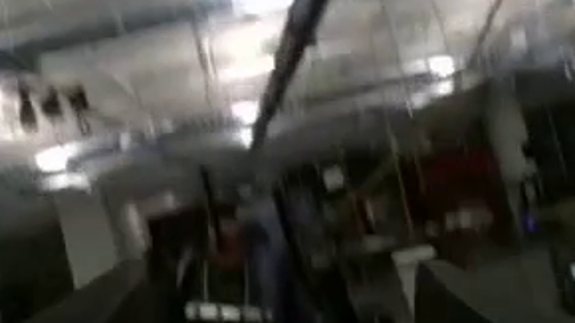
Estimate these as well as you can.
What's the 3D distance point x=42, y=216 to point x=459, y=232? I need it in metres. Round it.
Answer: 3.1m.
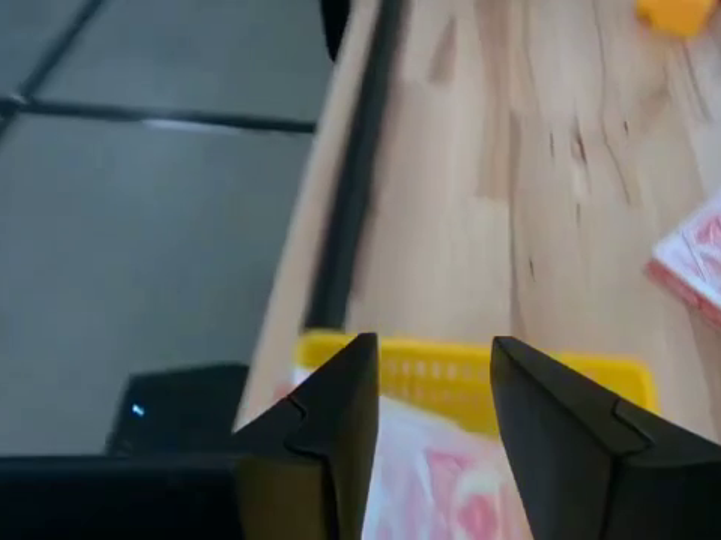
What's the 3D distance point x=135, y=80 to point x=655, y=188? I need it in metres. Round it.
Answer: 1.9m.
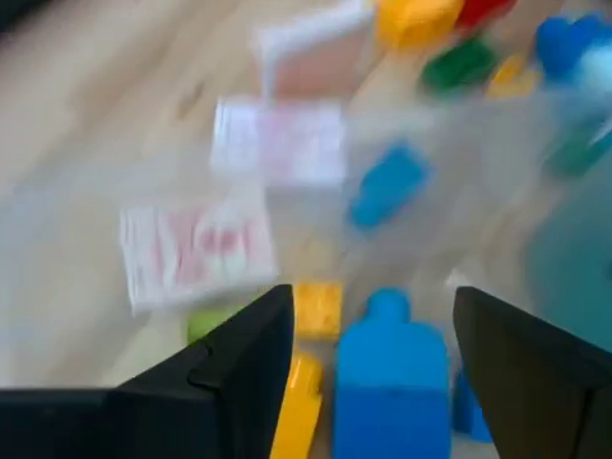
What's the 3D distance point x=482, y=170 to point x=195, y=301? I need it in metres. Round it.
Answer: 0.2m.
